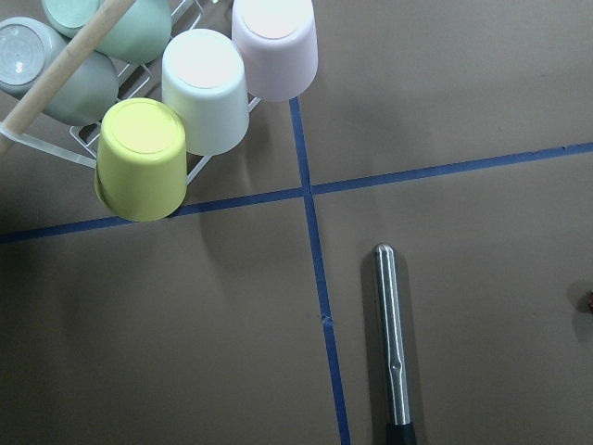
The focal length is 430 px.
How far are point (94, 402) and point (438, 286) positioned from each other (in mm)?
373

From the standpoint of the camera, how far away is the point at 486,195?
439 millimetres

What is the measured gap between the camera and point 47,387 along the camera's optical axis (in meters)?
0.446

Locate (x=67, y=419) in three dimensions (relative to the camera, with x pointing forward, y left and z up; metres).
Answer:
(0.443, 0.237, -0.201)

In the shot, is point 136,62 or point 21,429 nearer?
point 136,62

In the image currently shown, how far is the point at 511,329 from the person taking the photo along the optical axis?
430 millimetres

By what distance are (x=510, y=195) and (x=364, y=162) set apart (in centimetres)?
15.1

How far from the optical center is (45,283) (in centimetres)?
45.2

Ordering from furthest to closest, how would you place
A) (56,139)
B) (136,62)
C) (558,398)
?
(56,139) → (558,398) → (136,62)

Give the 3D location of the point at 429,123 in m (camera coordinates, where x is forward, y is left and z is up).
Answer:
(0.445, -0.137, 0.105)

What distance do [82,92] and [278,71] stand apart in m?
0.162

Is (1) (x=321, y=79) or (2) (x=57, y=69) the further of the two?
(1) (x=321, y=79)

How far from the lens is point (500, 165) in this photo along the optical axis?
440 mm

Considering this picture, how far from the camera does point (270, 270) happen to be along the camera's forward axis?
1.454 ft

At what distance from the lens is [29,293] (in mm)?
452

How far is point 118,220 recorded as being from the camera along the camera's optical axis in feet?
1.481

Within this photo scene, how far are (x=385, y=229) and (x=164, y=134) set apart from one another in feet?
0.785

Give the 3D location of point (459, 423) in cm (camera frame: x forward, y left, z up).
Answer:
(42.7, -16.1, -19.7)

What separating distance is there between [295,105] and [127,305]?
27.2 centimetres

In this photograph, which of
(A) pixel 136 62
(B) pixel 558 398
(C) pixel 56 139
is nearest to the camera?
(A) pixel 136 62

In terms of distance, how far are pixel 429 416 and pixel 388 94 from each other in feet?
1.082

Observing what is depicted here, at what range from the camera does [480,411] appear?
0.427 metres

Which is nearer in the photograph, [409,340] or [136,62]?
[136,62]
